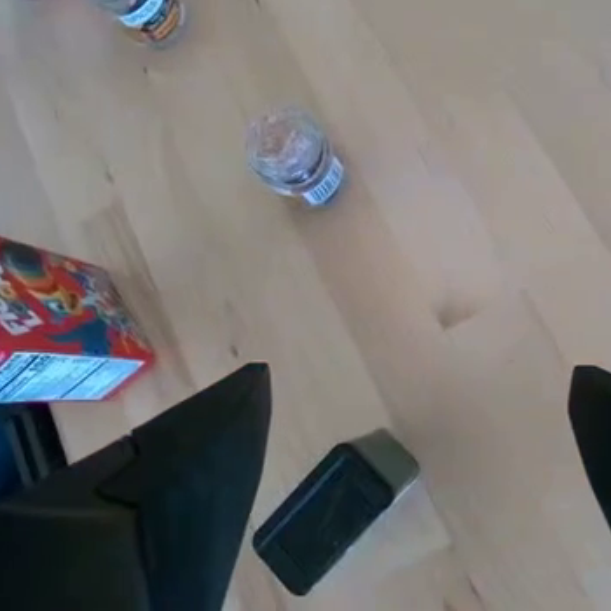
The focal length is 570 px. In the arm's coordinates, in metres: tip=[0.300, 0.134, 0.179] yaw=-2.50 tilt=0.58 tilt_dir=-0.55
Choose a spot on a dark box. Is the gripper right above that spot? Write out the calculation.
Dark box: pixel (334, 508)
Spot straight below the gripper: (481, 393)
Error right in the image ≈ -0.052 m
Error up in the image ≈ -0.045 m
Image right, in the arm's axes = (cos(yaw), sin(yaw)) = (cos(-2.50), sin(-2.50)) = (-0.801, -0.598)
Image up, in the arm's axes = (-sin(yaw), cos(yaw)) = (0.598, -0.801)
Move = error right × image right + error up × image up = -0.052 × (-0.801, -0.598) + (-0.045) × (0.598, -0.801) = (0.015, 0.067) m
New position = tip + move = (0.300, 0.134) + (0.015, 0.067) = (0.315, 0.201) m
Length of the move = √(0.015² + 0.067²) = 0.069 m
Lined up (within 0.02 m)? 0.069 ≥ 0.02, so no
